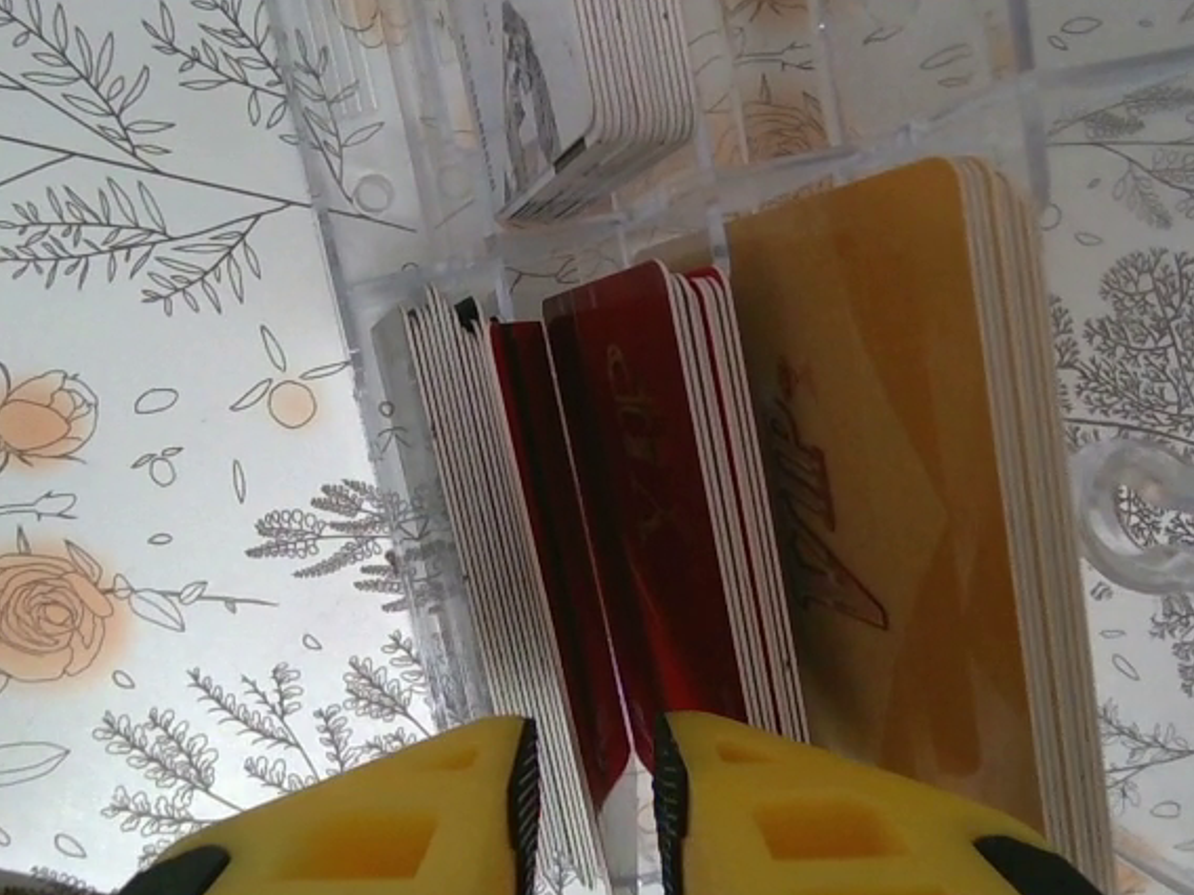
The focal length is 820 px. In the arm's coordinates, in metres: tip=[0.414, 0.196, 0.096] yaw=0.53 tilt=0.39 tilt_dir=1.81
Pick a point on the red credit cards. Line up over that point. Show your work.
Red credit cards: at (642, 501)
Spot straight below the gripper: (574, 679)
Gap right in the picture ≈ 0.008 m
Gap up in the picture ≈ 0.026 m
Picture right, in the arm's axes = (cos(yaw), sin(yaw)) = (cos(0.53), sin(0.53)) = (0.863, 0.506)
Picture up, in the arm's axes = (-sin(yaw), cos(yaw)) = (-0.506, 0.863)
Move = gap right × picture right + gap up × picture up = 0.008 × (0.863, 0.506) + 0.026 × (-0.506, 0.863) = (-0.006, 0.026) m
New position = tip + move = (0.414, 0.196) + (-0.006, 0.026) = (0.408, 0.222) m
Distance to move = √((-0.006)² + 0.026²) = 0.027 m
Already lined up (within 0.02 m)? 0.027 ≥ 0.02, so no
